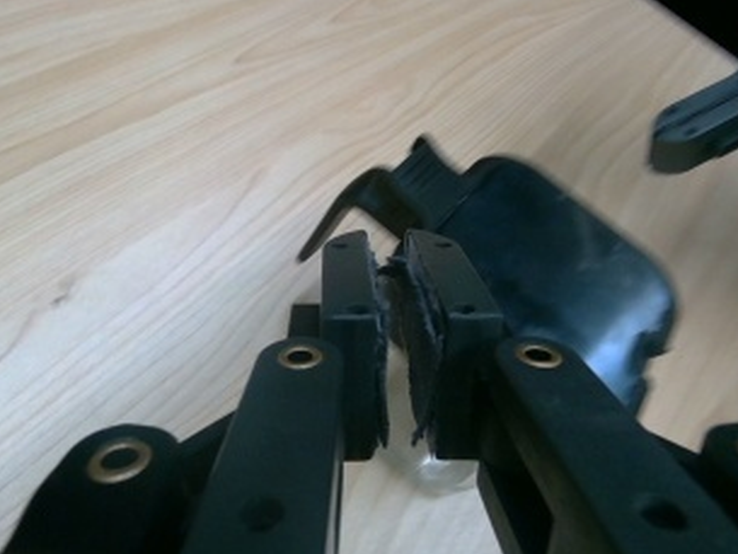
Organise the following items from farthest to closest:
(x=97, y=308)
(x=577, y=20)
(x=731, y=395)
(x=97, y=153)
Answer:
(x=577, y=20)
(x=731, y=395)
(x=97, y=153)
(x=97, y=308)

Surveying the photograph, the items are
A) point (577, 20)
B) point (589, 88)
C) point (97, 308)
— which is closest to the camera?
point (97, 308)

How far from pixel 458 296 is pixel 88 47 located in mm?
255

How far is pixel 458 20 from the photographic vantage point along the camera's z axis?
363mm

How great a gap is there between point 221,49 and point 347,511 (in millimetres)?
238

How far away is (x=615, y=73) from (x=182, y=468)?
0.422m

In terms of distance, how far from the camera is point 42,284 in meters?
0.189

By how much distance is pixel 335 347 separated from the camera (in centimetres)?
7.7

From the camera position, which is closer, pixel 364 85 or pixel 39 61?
pixel 39 61

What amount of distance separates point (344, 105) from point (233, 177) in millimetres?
83

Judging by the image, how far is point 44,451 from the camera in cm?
16.3

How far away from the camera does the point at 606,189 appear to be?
31.7 centimetres

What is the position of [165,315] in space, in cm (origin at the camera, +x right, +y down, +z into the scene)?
(-7.8, 1.5, 19.7)

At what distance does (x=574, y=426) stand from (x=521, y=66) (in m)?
0.346

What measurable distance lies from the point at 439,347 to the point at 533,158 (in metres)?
0.258

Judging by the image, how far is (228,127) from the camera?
0.834 feet

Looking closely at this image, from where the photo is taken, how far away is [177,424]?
179mm

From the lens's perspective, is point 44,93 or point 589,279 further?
point 44,93

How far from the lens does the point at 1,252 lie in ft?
0.623

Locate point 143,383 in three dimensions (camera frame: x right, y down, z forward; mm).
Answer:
(-80, 38, 183)

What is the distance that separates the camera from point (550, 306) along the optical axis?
0.129m

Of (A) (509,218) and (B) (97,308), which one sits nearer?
(A) (509,218)

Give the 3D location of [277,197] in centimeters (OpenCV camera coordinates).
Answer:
(-4.3, -3.7, 24.2)
